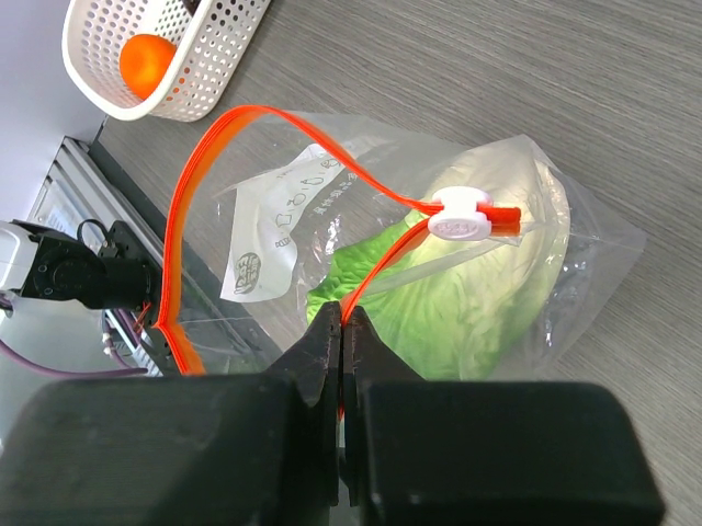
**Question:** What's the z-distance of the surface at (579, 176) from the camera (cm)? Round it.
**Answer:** 31 centimetres

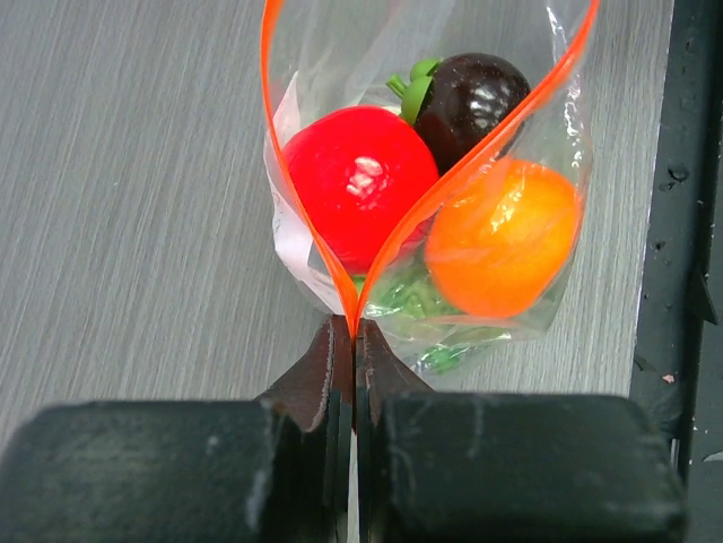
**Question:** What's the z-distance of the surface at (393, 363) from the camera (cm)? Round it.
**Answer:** 10 centimetres

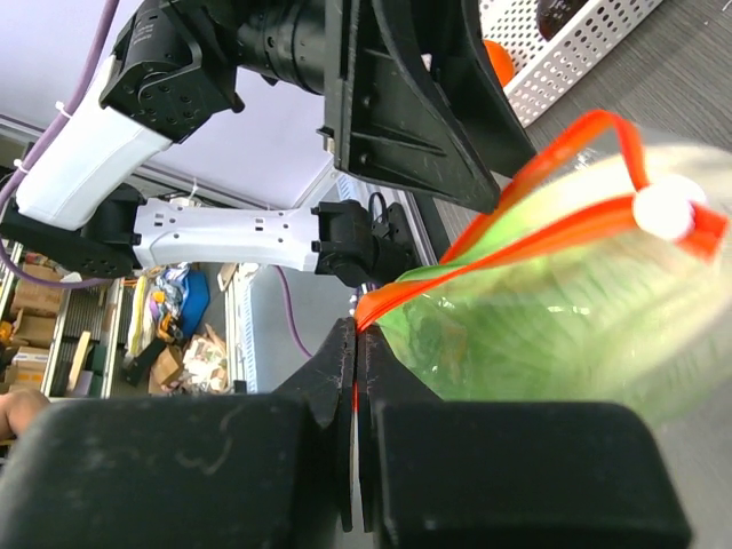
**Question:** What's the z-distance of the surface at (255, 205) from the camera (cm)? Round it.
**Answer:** 86 centimetres

